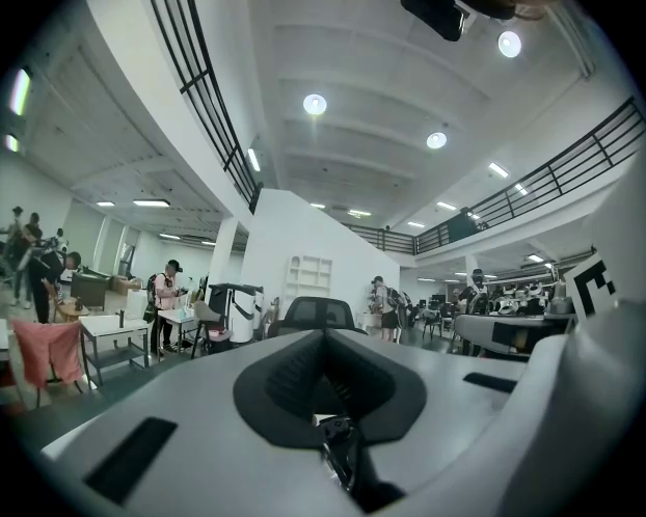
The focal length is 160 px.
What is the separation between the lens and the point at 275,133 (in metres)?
4.18

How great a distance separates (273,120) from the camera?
3.76 meters

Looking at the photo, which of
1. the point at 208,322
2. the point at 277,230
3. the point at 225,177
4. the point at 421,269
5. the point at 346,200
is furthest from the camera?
the point at 346,200

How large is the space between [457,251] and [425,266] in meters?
1.43

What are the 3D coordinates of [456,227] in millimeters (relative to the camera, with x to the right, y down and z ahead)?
(4531, -998, 4335)

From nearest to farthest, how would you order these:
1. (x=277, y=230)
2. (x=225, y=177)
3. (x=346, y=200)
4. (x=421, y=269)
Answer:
1. (x=225, y=177)
2. (x=277, y=230)
3. (x=421, y=269)
4. (x=346, y=200)

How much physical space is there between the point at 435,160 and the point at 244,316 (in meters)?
7.86

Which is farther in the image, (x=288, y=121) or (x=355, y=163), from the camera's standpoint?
(x=355, y=163)

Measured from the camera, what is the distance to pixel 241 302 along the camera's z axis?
7.716 ft

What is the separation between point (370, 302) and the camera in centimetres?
385.3

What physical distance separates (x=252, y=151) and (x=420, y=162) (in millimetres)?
6380

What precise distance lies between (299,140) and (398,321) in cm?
663.4

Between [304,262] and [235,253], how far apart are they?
271.1cm

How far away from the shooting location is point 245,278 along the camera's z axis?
11.687 feet

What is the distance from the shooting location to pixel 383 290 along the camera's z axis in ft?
12.50

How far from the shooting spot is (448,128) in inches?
124.85

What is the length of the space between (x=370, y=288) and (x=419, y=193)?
4.79 m

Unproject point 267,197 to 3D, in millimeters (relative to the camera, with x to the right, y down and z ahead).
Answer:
(-1581, -1720, 4140)

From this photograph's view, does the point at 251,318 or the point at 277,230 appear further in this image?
the point at 277,230

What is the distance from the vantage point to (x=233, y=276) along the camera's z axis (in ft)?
14.92

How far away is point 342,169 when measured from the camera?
6.14 meters

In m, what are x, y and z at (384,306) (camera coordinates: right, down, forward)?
(1.486, 1.176, 3.585)
